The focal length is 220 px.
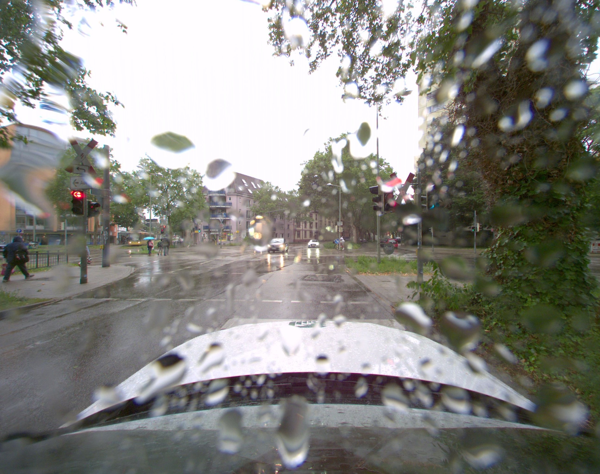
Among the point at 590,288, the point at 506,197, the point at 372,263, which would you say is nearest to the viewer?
the point at 590,288

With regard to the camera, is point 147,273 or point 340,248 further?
point 340,248

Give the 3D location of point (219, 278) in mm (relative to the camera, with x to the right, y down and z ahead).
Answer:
(-13102, 6438, 34592)

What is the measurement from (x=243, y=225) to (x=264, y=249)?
1085 inches

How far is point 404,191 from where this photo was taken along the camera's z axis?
704cm

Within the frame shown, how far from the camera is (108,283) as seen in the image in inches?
309

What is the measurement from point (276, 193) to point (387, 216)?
5199 cm

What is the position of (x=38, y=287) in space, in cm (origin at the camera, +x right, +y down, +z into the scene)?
(-856, 164, 723)

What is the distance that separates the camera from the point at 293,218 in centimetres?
6483

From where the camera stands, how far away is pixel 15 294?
5600mm

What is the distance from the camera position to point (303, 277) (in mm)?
8379

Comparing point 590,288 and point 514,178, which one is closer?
point 590,288

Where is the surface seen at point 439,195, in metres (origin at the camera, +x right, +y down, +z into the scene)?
(4.01, -1.17, 6.65)

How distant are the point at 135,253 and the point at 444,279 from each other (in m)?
26.4

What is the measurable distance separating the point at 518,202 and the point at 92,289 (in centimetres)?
3470

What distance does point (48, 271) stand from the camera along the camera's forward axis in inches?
432

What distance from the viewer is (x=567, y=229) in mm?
26343

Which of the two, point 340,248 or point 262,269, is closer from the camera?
point 340,248

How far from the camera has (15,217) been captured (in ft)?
136

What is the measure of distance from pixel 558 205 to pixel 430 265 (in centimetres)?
2347

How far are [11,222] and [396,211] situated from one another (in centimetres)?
6588

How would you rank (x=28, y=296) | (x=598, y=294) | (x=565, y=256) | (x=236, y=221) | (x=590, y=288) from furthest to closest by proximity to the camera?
(x=236, y=221) → (x=565, y=256) → (x=590, y=288) → (x=598, y=294) → (x=28, y=296)

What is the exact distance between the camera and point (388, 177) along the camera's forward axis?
23.1ft
